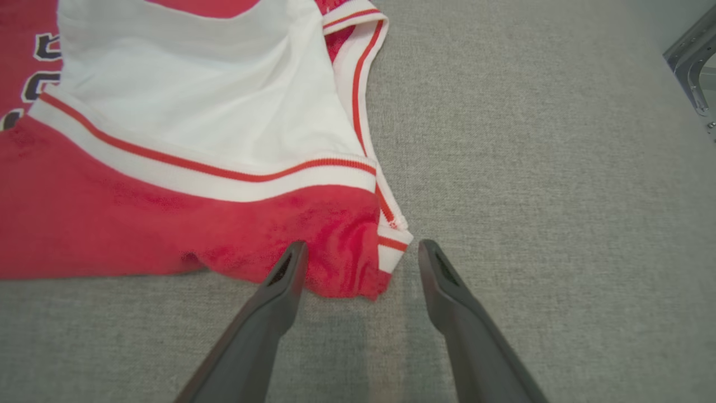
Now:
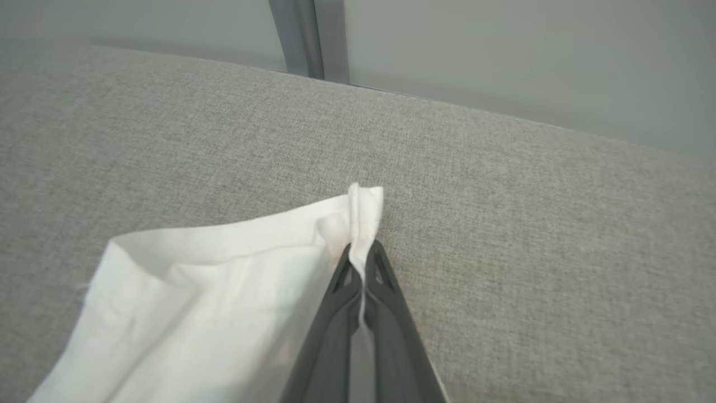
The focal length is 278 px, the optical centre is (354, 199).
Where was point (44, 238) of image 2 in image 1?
out of view
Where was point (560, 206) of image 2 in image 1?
out of view
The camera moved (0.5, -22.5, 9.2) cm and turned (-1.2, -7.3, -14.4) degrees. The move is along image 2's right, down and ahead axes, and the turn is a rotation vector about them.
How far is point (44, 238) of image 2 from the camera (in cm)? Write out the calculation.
In image 1: out of view, so can't triangulate
Estimated depth ~ 11.2 cm
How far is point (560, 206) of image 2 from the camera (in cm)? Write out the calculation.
In image 1: out of view, so can't triangulate
Estimated depth ~ 13.3 cm
